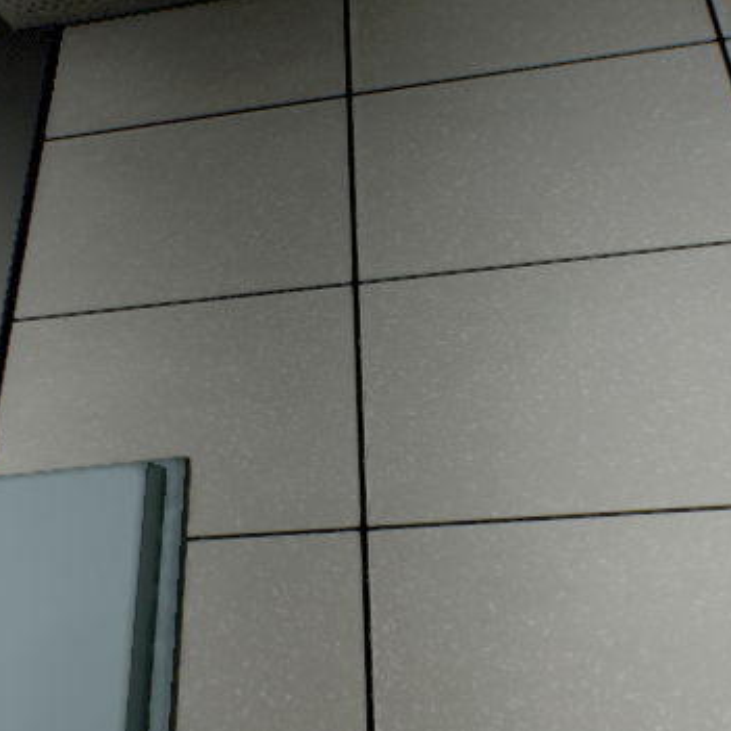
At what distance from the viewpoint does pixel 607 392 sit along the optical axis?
120 centimetres

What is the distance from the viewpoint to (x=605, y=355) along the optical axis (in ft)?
4.00

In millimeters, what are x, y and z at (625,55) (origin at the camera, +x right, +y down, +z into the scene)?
(571, -681, 1433)

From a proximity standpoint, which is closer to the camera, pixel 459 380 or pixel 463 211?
pixel 459 380

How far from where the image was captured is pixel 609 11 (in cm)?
148

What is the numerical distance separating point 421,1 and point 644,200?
75cm

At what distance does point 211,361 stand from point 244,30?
886 millimetres

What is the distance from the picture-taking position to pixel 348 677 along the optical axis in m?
1.12

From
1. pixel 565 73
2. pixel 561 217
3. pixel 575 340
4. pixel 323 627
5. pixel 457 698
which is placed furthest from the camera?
pixel 565 73

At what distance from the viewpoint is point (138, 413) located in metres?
1.34

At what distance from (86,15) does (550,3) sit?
118cm

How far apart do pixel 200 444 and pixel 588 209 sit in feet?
2.94

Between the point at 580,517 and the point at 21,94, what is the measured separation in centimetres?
164

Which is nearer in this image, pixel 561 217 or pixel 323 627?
pixel 323 627

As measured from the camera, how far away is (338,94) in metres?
1.53

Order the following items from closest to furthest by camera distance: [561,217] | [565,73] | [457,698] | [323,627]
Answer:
1. [457,698]
2. [323,627]
3. [561,217]
4. [565,73]

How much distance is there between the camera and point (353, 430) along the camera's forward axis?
1256 mm

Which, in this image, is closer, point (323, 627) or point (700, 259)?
point (323, 627)

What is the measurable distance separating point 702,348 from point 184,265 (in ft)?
3.44

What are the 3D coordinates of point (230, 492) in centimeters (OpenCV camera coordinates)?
(-25, 24, 126)

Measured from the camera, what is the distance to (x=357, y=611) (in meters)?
1.15

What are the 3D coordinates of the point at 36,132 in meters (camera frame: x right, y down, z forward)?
(-0.80, -0.57, 1.62)

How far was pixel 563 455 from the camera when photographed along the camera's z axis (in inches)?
46.2
